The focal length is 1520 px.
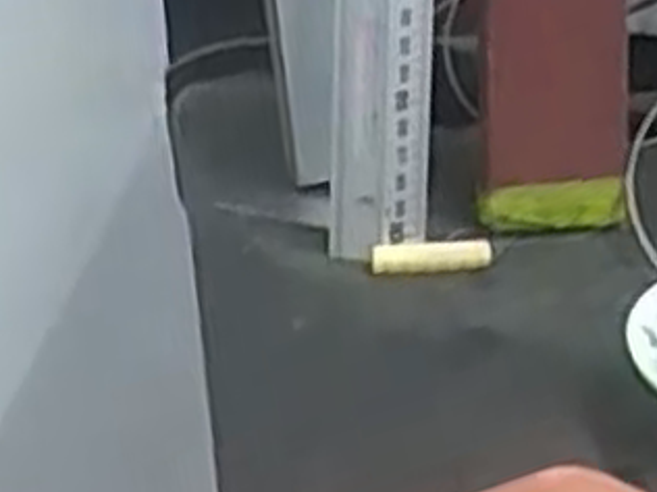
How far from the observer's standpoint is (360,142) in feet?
1.851

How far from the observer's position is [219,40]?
739 mm

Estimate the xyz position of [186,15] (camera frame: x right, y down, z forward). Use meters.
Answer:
(-0.070, -0.114, 0.741)

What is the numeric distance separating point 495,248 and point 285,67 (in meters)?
0.117

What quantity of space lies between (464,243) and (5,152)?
35.5cm

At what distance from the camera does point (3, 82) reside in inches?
31.43

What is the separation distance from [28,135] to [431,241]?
33.1 centimetres

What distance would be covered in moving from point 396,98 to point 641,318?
0.418 feet

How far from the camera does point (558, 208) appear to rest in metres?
0.574

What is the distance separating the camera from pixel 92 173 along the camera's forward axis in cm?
82.6

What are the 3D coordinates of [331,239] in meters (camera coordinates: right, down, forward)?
(0.001, -0.002, 0.577)

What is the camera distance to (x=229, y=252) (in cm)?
58.3

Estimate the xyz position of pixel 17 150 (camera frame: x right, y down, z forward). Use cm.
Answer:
(-17.0, -5.2, 82.3)

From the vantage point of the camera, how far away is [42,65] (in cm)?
79.0

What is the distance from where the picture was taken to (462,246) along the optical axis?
0.556 meters

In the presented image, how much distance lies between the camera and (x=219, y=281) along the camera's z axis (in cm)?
58.2
